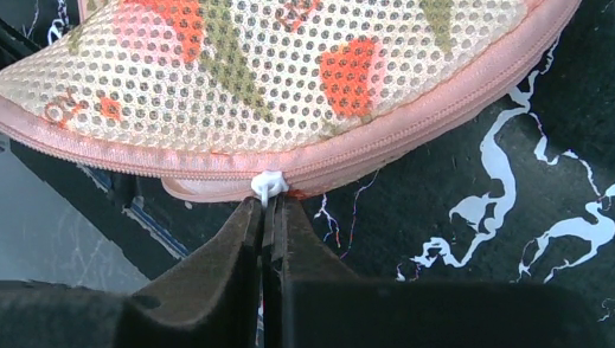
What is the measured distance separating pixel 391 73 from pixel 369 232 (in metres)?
0.167

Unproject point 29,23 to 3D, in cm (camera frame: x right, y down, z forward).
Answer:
(-23.9, -12.9, 42.5)

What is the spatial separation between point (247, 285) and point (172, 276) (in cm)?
1.8

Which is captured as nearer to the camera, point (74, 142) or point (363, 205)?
point (74, 142)

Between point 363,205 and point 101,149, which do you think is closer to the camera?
point 101,149

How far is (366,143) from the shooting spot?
5.18 inches

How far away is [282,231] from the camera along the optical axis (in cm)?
11.2

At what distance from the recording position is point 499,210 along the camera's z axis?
23.8 cm

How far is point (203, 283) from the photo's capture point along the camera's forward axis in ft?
0.267

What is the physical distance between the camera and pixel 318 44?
0.130 m

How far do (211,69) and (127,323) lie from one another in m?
0.101

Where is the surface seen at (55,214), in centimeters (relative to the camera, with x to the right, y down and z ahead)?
(-24.6, 3.9, 49.5)

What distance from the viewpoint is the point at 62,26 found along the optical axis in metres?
0.396

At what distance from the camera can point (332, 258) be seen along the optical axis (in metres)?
0.096

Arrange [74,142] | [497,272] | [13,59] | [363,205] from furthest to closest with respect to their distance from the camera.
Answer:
1. [13,59]
2. [363,205]
3. [497,272]
4. [74,142]

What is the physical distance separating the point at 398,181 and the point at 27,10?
35.4 centimetres

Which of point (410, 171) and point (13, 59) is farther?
point (13, 59)

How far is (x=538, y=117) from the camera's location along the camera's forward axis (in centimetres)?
21.6

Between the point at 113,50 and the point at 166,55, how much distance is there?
13mm

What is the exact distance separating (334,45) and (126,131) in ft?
0.188

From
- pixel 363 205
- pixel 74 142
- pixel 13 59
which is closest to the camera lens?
pixel 74 142

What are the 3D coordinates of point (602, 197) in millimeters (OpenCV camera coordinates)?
(120, 9, 211)

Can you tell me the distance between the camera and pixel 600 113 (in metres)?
0.203
